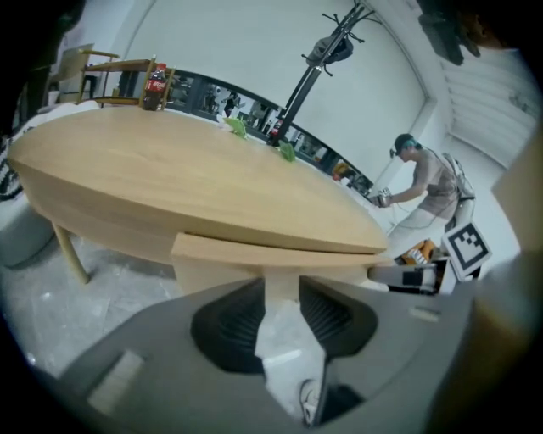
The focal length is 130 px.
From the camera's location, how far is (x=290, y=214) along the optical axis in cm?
11.7

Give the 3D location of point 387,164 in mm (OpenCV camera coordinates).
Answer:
(1660, -718, 1503)

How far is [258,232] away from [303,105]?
4.351 ft

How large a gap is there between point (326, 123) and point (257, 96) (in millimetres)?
696

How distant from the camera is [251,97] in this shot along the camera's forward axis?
884 mm

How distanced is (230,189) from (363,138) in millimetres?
1760

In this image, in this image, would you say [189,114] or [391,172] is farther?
[391,172]

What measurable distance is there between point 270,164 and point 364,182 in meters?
1.898

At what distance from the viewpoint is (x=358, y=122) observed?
42.79 inches

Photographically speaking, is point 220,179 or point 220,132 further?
point 220,132

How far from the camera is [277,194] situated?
0.444 ft

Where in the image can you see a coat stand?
[327, 51]

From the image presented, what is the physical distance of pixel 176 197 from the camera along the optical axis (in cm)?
6.6

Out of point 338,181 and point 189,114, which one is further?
point 338,181

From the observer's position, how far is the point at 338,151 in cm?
129.1

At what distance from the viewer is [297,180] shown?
8.80 inches

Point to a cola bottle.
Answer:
(154, 86)

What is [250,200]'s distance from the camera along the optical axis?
102mm

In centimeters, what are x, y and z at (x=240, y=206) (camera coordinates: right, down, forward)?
(-2.7, -0.4, 9.0)
